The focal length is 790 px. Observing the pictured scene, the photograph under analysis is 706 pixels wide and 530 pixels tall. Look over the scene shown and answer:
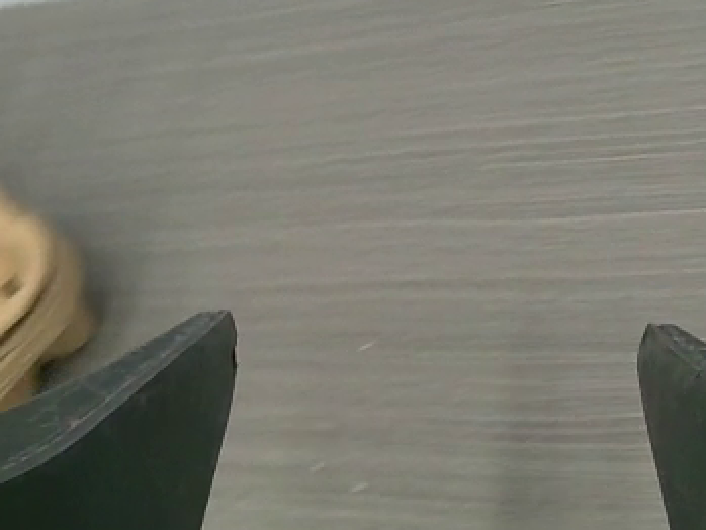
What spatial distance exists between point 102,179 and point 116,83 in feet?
0.254

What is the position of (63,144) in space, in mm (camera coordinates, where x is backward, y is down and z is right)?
(-513, -75, -178)

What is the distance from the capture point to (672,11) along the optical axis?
398 millimetres

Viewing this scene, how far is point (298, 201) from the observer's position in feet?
1.389

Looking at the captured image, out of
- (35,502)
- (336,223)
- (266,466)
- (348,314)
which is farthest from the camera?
(336,223)

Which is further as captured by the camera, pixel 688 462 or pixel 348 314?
pixel 348 314

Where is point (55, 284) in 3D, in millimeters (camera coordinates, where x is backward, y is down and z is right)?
(-378, 8, -134)

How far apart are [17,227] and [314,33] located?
0.205 m

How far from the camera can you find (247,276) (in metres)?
0.411

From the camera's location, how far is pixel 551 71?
0.407 meters

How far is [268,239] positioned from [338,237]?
0.040 metres

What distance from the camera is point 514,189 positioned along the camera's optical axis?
14.91 inches

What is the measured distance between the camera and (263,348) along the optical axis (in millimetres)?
386

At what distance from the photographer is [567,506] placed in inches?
11.83

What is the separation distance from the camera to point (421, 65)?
0.441m

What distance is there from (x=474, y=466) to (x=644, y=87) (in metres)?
0.205

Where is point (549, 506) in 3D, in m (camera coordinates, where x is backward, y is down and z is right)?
(-0.303, 0.094, 0.076)

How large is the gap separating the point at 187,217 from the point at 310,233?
0.078 m

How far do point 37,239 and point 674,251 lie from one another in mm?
288

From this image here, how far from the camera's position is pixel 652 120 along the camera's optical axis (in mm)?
370

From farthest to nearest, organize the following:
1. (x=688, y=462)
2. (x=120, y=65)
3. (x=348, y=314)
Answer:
(x=120, y=65) → (x=348, y=314) → (x=688, y=462)

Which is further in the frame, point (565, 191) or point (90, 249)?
point (90, 249)
